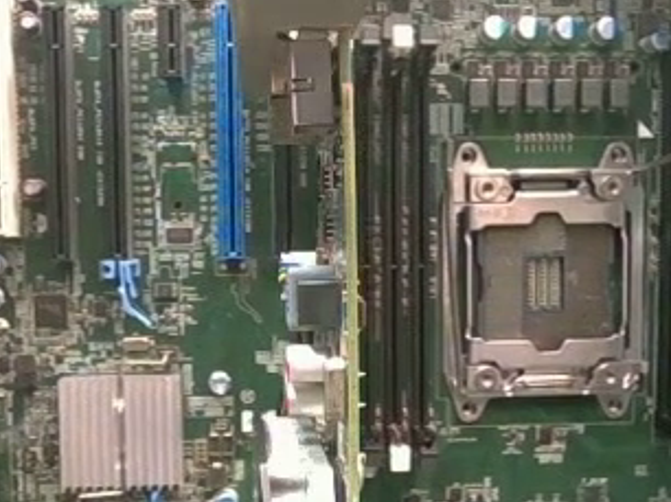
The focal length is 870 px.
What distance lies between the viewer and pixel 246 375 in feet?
1.039

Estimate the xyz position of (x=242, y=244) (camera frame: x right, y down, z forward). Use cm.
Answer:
(-3.4, -0.2, 31.2)

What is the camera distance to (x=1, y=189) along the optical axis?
0.296 m

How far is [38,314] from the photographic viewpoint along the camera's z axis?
12.06 inches

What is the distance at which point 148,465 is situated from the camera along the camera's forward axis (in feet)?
1.008

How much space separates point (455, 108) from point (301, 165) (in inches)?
2.37

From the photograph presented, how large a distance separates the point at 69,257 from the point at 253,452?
0.099 metres

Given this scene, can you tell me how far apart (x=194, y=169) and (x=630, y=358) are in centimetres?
17.7

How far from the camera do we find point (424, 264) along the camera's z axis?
1.055 feet

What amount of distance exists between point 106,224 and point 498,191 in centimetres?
14.4

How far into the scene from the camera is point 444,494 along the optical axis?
32.5 cm

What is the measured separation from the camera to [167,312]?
1.028 ft

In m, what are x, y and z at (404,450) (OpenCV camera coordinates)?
(0.024, 0.071, 0.306)

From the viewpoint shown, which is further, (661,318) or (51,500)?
(661,318)

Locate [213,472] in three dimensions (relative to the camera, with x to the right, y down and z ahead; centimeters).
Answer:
(-4.5, 8.2, 31.4)

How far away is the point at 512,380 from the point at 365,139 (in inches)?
4.10

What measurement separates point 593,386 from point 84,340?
7.45 inches

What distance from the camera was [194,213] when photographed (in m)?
0.315

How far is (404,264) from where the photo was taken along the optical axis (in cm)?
32.1
